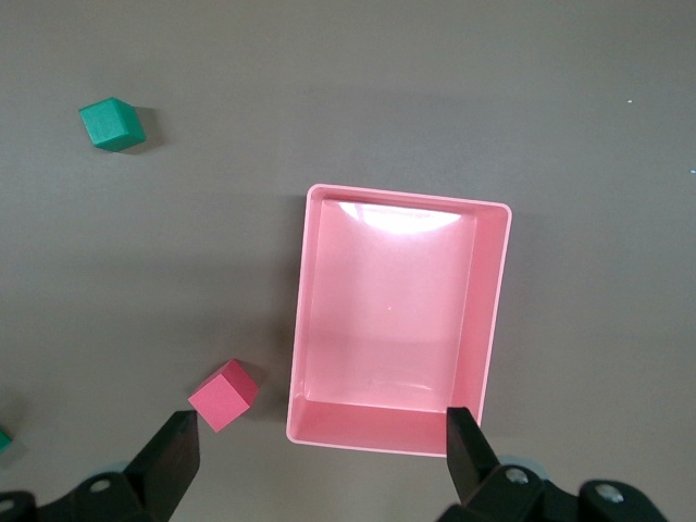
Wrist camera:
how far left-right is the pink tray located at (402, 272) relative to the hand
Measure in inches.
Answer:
Right 3.5 in.
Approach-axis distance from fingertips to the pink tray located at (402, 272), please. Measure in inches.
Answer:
Around 17.1 in.
